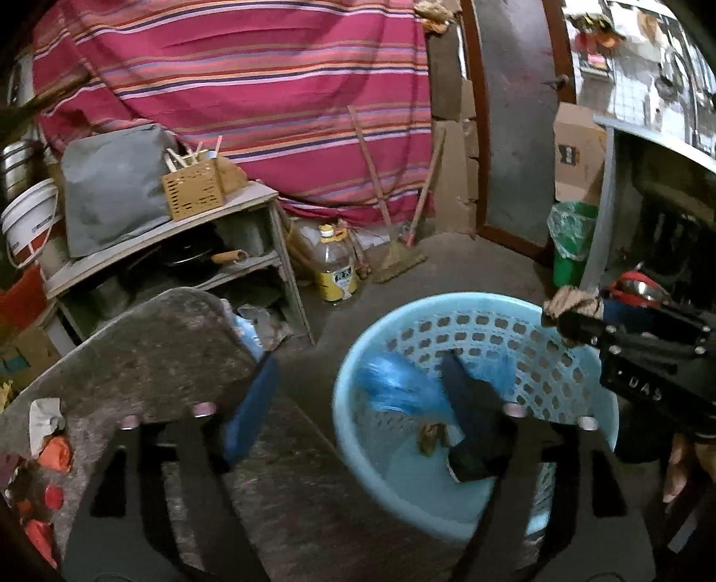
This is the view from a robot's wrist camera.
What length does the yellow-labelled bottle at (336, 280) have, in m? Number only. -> 0.306
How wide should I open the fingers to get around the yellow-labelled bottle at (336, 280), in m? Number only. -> 0.144
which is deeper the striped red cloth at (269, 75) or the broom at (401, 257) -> broom
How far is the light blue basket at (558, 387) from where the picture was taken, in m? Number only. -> 0.231
